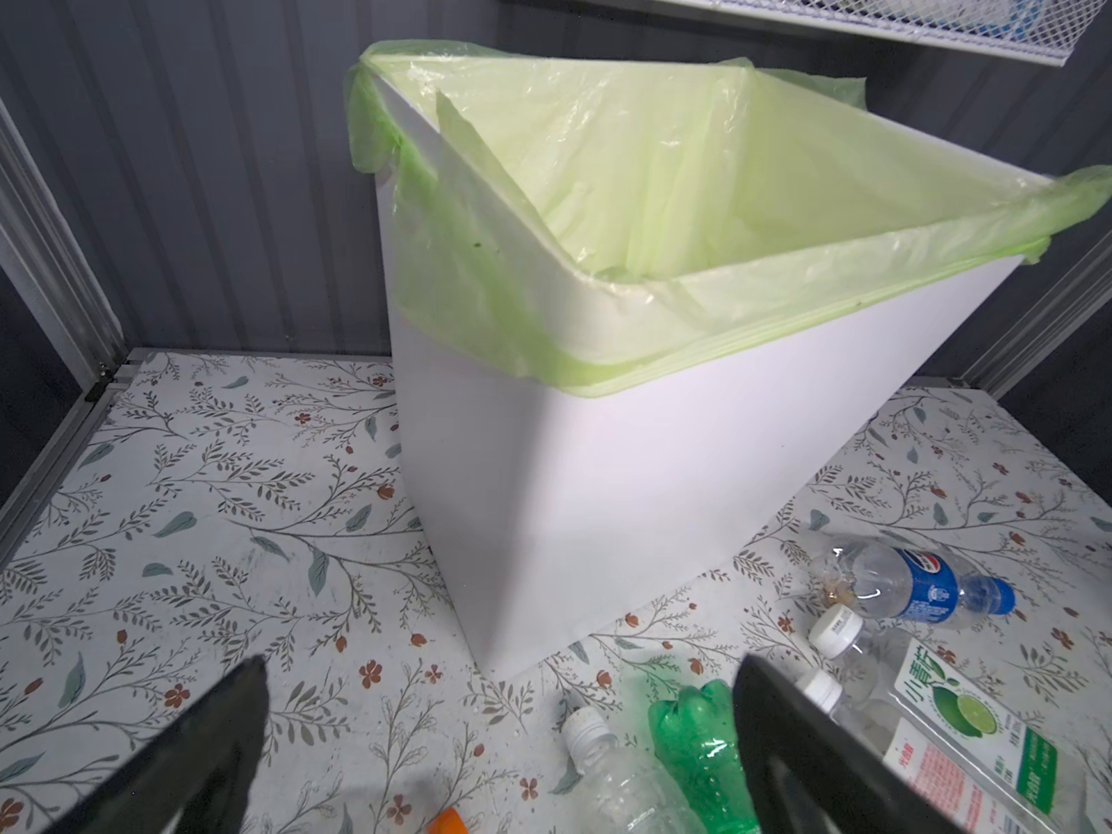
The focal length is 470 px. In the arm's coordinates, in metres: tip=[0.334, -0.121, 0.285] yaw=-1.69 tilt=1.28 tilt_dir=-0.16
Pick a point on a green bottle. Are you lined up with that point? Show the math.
Green bottle: at (694, 737)
Where the gripper would land if lowered vertically: below the image
Gap right in the image ≈ 0.149 m
Gap up in the image ≈ 0.050 m
Image right, in the arm's axes = (cos(yaw), sin(yaw)) = (cos(-1.69), sin(-1.69)) = (-0.119, -0.993)
Image up, in the arm's axes = (-sin(yaw), cos(yaw)) = (0.993, -0.119)
Move = gap right × image right + gap up × image up = 0.149 × (-0.119, -0.993) + 0.050 × (0.993, -0.119) = (0.032, -0.154) m
Target = tip + move = (0.334, -0.121) + (0.032, -0.154) = (0.366, -0.275) m
Length of the move = √(0.032² + (-0.154)²) = 0.157 m
Lined up (within 0.02 m)? 0.157 ≥ 0.02, so no
